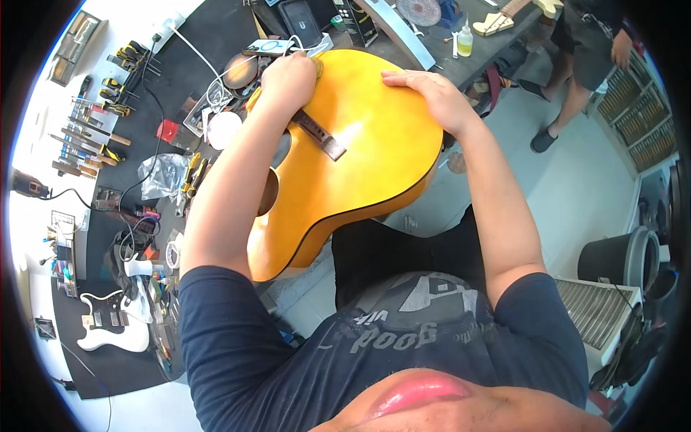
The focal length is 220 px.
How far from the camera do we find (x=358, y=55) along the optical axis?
0.347 meters

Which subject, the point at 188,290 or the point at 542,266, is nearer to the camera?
the point at 188,290

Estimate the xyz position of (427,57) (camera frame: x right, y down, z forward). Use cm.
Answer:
(17.7, -35.7, 38.4)

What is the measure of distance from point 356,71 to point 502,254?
396mm

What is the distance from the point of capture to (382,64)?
12.87 inches

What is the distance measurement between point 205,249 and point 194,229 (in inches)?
1.13

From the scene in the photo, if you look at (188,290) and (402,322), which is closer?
(188,290)

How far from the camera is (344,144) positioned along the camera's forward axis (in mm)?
332

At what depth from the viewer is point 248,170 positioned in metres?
0.255

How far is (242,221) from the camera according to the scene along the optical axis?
0.271m

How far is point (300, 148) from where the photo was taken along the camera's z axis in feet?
1.158

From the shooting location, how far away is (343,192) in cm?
32.9

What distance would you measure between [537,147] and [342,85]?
1289 mm

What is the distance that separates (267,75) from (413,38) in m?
0.332

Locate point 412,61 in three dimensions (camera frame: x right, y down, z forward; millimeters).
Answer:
(143, -346, 396)

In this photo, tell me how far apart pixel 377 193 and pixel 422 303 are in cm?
18.7

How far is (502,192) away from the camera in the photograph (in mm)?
253

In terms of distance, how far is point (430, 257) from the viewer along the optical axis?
548 mm

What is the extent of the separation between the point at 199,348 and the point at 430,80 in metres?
0.422

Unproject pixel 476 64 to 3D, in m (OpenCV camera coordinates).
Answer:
(0.316, -0.373, 0.386)
